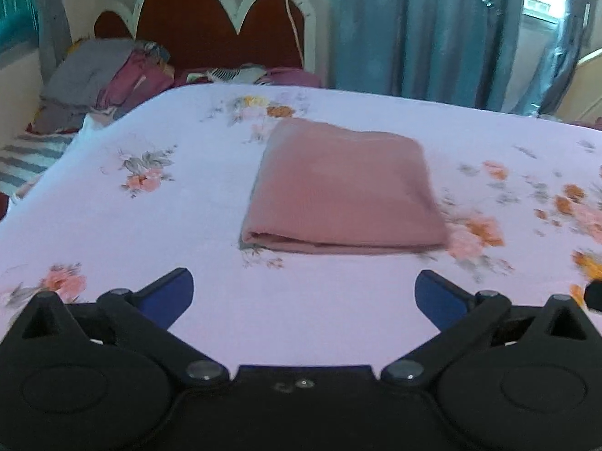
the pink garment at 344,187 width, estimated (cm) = 22.6
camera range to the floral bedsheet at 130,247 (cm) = 35.7
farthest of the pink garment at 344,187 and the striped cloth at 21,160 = striped cloth
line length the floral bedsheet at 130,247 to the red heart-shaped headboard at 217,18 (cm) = 146.4
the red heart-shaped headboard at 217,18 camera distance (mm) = 1473
